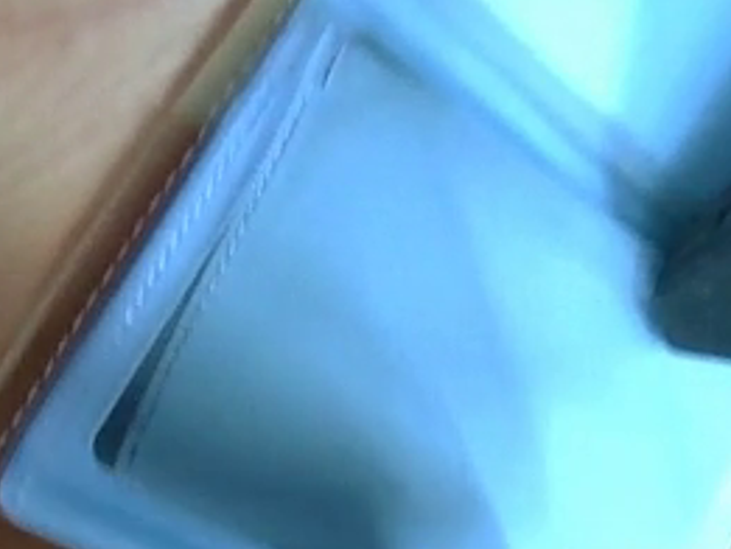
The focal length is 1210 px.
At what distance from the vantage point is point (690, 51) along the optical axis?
0.458 feet

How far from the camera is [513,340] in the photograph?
0.150 meters

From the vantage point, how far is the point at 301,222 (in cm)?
13.7

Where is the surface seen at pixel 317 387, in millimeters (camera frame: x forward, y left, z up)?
(143, 5, -14)

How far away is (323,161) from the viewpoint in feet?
0.444

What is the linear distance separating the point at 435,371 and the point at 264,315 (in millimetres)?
23

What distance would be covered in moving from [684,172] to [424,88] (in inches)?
1.37

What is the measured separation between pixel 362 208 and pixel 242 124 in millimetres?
16

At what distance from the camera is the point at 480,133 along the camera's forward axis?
0.139 m

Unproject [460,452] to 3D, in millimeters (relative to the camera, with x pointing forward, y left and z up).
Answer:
(152, -12, -23)

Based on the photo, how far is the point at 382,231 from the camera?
0.458 ft

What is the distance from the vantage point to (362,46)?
133mm

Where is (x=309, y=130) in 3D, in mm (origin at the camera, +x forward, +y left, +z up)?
(134, 5, 15)

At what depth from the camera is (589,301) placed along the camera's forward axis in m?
0.152

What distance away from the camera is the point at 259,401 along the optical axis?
142mm
